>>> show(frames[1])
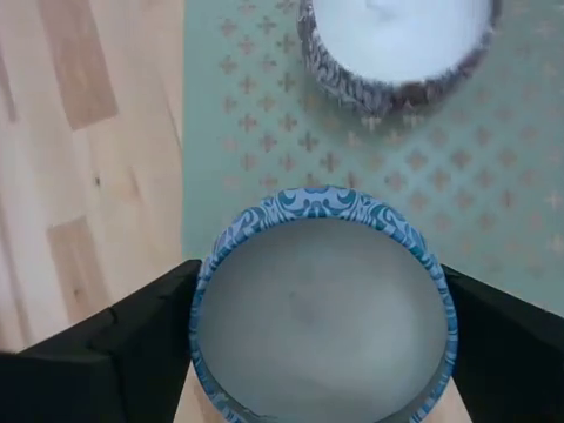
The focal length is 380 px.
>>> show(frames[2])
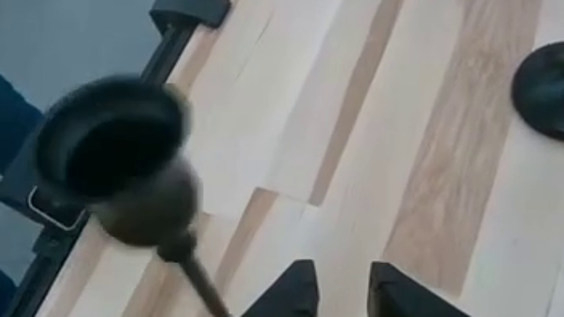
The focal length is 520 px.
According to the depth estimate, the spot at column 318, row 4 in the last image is 38.9 cm from the camera.
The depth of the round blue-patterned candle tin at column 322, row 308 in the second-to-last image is 8.9 cm.
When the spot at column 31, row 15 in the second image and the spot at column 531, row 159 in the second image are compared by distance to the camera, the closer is the spot at column 531, row 159 in the second image.
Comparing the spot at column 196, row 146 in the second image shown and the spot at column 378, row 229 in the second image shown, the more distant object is the spot at column 196, row 146 in the second image shown.
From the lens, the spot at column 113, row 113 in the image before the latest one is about 32.1 cm away.
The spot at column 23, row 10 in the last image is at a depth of 174.4 cm.
